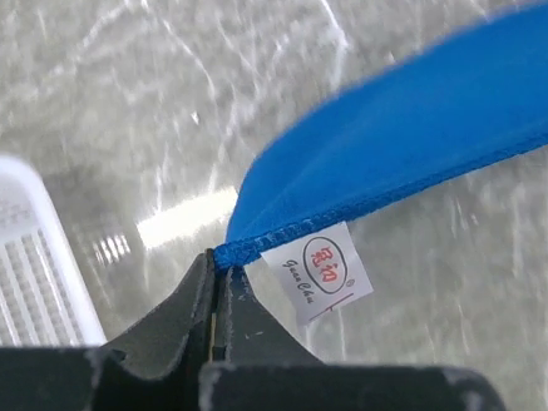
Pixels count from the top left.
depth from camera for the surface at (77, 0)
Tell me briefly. The surface at (77, 0) lies at roughly 43.3 centimeters from the camera.
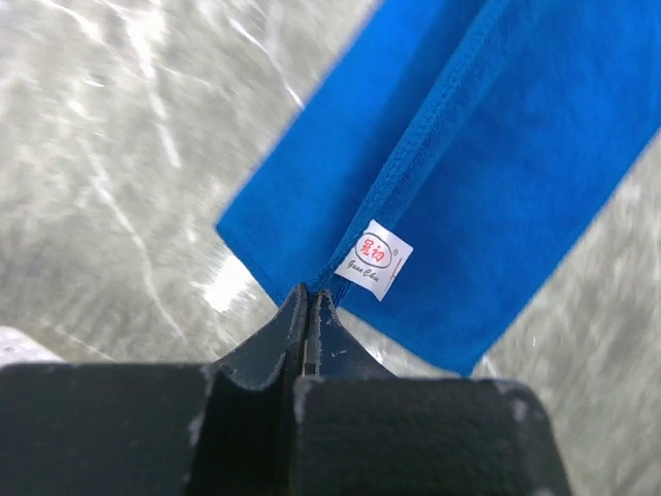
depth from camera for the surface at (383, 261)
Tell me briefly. The surface at (383, 261) lies at roughly 15.5 centimeters from the camera.
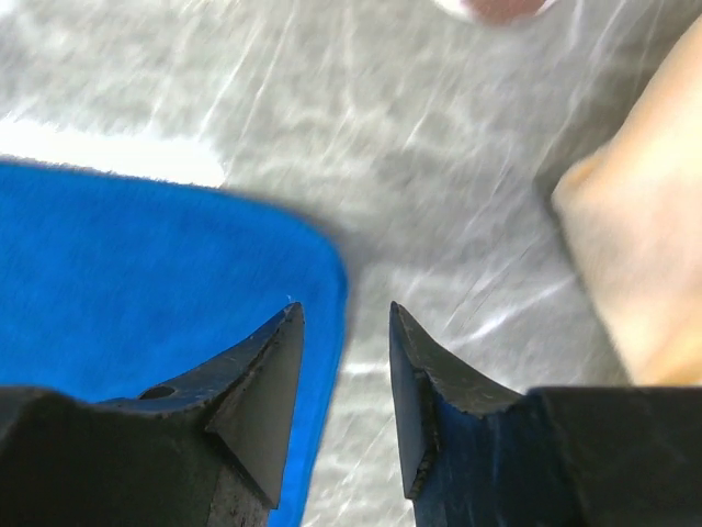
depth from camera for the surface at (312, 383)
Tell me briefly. The surface at (312, 383) lies at roughly 21.5 centimeters from the camera.
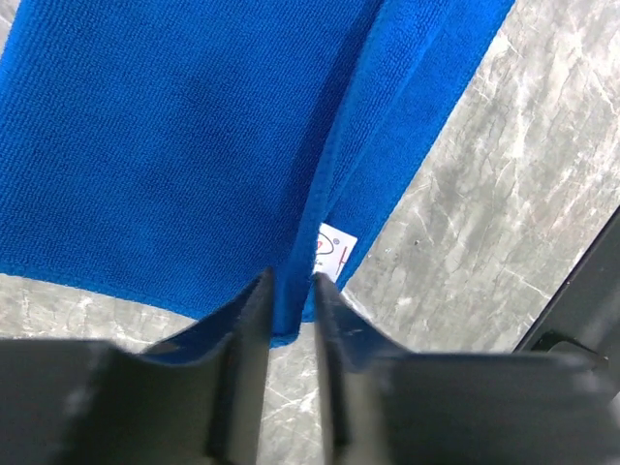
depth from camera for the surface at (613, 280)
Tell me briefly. The surface at (613, 280) lies at roughly 24.7 centimeters from the camera.
